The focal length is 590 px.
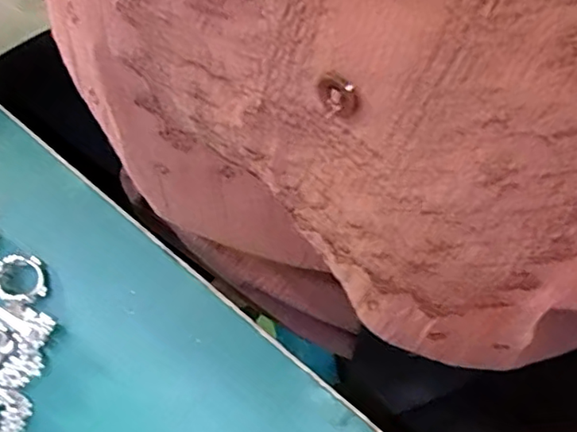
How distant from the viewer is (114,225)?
11.17 inches

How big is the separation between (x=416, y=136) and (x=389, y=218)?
2.8 centimetres

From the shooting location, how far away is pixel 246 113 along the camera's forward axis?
7.11 inches

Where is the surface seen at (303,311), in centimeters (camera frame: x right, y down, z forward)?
(0.9, 5.5, 33.0)

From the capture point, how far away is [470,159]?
0.479 feet

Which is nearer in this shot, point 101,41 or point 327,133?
point 327,133

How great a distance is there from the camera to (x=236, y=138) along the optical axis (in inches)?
7.56

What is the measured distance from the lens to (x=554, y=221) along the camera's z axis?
14.7cm

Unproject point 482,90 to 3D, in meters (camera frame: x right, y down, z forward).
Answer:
(0.044, -0.028, 0.139)

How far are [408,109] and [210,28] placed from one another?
0.197 ft

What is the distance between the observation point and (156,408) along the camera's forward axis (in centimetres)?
24.9

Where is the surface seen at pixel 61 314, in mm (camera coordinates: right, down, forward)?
(-104, 45, 266)

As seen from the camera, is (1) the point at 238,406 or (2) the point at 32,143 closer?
(1) the point at 238,406

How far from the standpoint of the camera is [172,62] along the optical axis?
18.4 cm

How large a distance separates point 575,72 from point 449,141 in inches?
1.18

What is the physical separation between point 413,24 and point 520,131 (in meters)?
0.035

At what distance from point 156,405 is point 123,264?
68 mm

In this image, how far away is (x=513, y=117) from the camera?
0.138 metres

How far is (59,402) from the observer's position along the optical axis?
9.89 inches

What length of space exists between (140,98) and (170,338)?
10.9cm

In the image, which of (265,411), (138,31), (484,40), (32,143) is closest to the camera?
(484,40)

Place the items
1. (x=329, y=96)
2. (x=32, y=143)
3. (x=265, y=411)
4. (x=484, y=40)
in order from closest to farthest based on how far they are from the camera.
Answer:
(x=484, y=40) < (x=329, y=96) < (x=265, y=411) < (x=32, y=143)

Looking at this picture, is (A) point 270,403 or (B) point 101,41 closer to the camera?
(B) point 101,41
